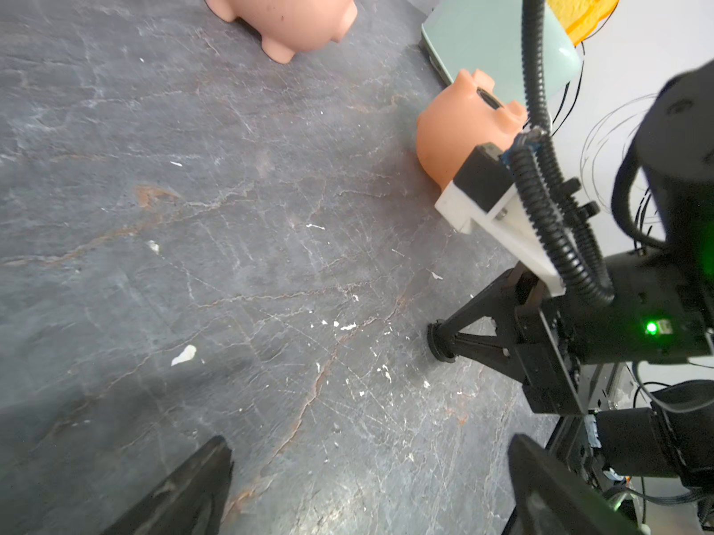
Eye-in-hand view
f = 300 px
finger alignment to the pale pink piggy bank: 0.055 meters left and 0.143 meters up
the pale pink piggy bank distance along gripper axis: 0.228 meters
